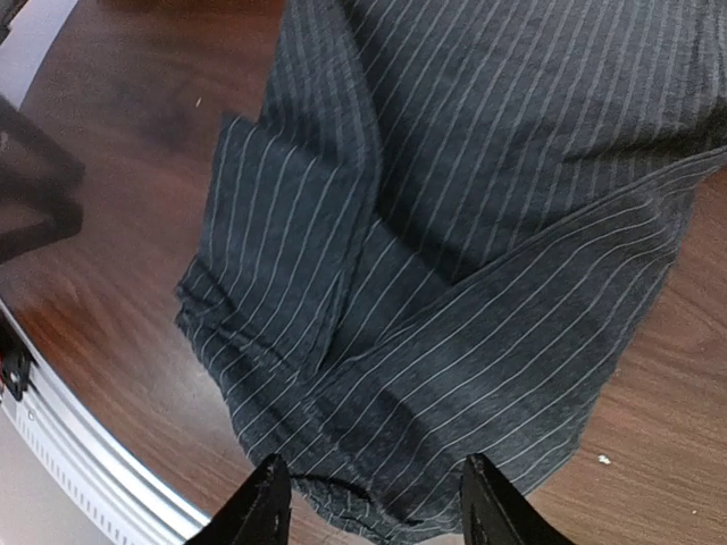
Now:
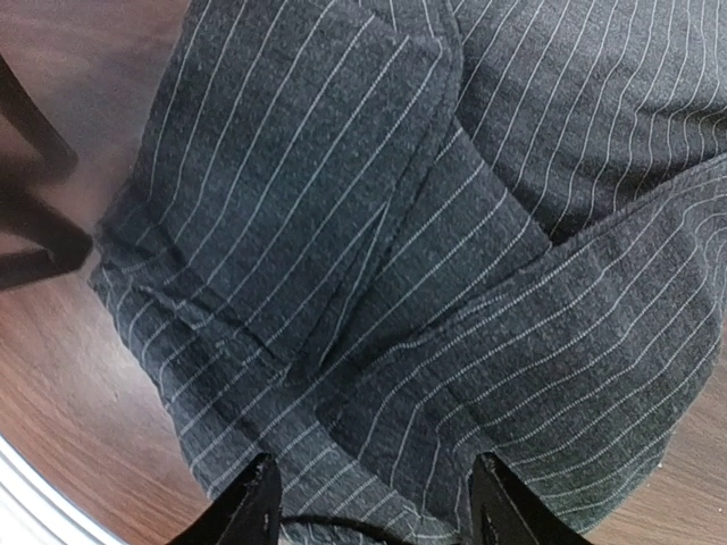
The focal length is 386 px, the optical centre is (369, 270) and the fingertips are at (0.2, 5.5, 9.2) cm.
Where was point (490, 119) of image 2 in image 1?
[425, 197]
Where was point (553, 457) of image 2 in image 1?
[470, 439]
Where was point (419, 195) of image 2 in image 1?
[359, 264]
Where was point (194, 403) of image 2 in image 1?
[241, 396]
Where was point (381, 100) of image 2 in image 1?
[326, 211]
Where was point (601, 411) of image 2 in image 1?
[502, 406]
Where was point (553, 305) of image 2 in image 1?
[447, 331]
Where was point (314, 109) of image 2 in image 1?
[291, 218]
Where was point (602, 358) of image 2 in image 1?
[491, 366]
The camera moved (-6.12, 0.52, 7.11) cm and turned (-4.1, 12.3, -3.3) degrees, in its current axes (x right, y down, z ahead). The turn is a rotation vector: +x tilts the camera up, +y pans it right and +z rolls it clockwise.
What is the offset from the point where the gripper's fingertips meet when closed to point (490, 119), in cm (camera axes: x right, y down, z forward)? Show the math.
Match in image 1: (425, 197)
Lens distortion: large, but it mostly cancels out here
With the camera's turn undone = (425, 197) rotated by (4.1, -12.3, 3.3) degrees = (347, 170)
Parallax in x = 347 − 490 = -143 px
Pixels from centre = 347 − 369 = -22 px
Depth = (focal length × move right − pixels from centre × move ahead) / parallax = (386 × (-6.12) − (-22) × 7.11) / (-143) = (-2362.32 − (-156.42)) / (-143) = -2205.9 / (-143) = 15.4 cm
Right of the camera ≈ 5.3 cm
Down from the camera ≈ -6.6 cm
Offset = (right, down, depth) − fingertips = (5.3, -6.6, 15.4) − (0.2, 5.5, 9.2) = (5.1, -12.1, 6.2) cm
Between the fingers? no
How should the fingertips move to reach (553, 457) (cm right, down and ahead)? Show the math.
Match in image 1: (470, 439)
Lens distortion: too large to triangulate
Depth by eye ≈ 12.2 cm
Right of the camera ≈ 7.0 cm
Down from the camera ≈ 7.0 cm
Offset = (right, down, depth) − fingertips = (7.0, 7.0, 12.2) − (0.2, 5.5, 9.2) = (6.8, 1.5, 3.0) cm
Between the fingers? no
